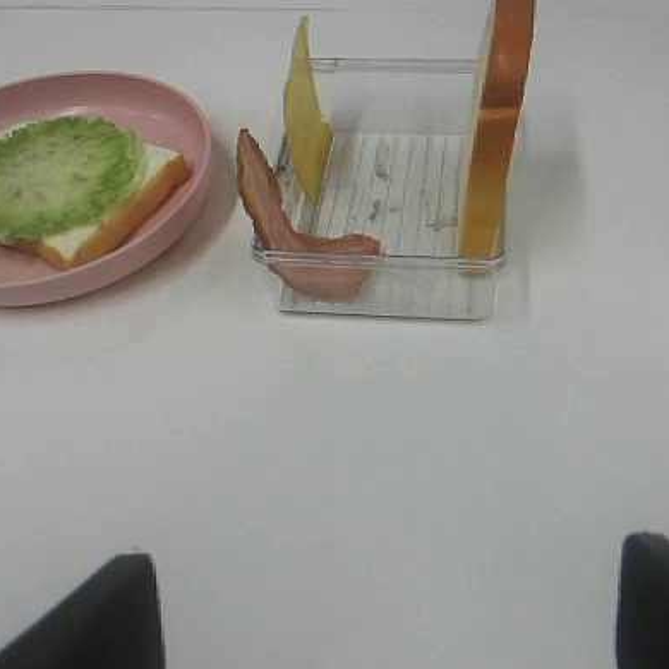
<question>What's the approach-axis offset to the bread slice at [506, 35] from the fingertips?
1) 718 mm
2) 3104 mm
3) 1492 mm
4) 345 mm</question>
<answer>4) 345 mm</answer>
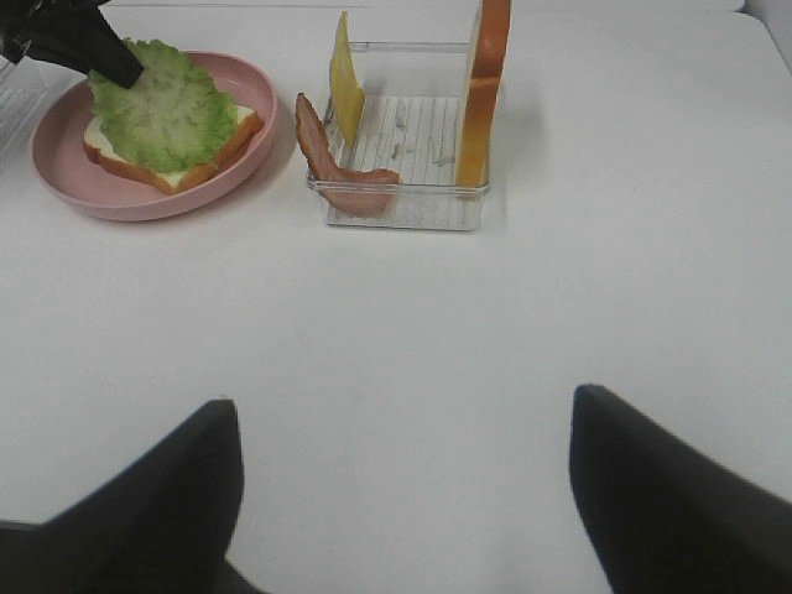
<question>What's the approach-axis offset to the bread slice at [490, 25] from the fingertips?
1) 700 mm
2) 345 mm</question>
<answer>2) 345 mm</answer>
